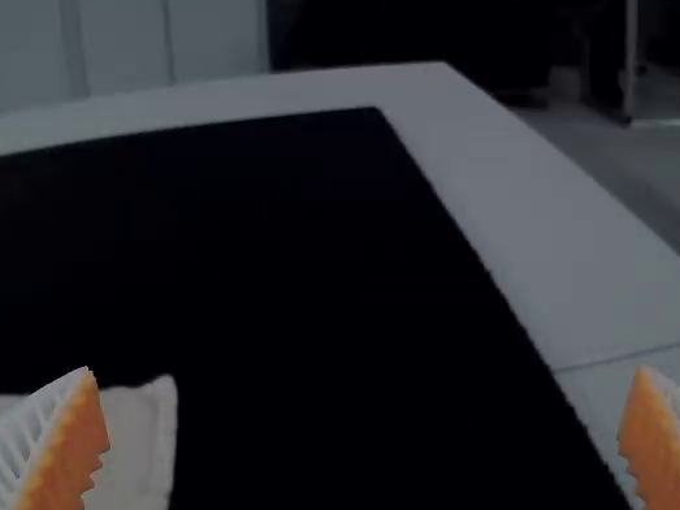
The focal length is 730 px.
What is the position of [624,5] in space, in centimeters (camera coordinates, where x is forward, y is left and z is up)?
(298.0, -134.6, 119.8)

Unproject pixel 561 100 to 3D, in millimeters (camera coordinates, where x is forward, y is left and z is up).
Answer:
(3530, -1149, 811)

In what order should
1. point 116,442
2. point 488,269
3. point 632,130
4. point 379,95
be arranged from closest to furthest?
point 116,442 → point 488,269 → point 379,95 → point 632,130

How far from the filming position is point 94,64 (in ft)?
10.743

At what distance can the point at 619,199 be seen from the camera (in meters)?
2.458

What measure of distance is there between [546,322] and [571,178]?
0.901 feet

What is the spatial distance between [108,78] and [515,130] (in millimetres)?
2936

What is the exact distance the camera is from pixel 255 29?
3356 millimetres

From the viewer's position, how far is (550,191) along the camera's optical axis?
2.233 feet

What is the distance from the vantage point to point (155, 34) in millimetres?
3266

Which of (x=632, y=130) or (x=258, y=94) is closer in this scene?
(x=258, y=94)

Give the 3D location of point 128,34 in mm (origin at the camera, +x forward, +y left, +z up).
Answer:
(3235, 1042, 1087)

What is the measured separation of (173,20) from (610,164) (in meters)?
2.125

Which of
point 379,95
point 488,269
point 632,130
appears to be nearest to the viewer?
point 488,269

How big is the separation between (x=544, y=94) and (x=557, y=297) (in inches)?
132.49

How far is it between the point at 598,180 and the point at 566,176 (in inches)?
81.22

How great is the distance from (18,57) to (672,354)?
3453 mm

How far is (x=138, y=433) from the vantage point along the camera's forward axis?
0.382m

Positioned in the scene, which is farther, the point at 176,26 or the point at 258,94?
the point at 176,26

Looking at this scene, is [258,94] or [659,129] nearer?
[258,94]

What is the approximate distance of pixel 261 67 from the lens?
136.42 inches

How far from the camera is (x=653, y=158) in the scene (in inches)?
111.16

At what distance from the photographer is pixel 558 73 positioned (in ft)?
13.254
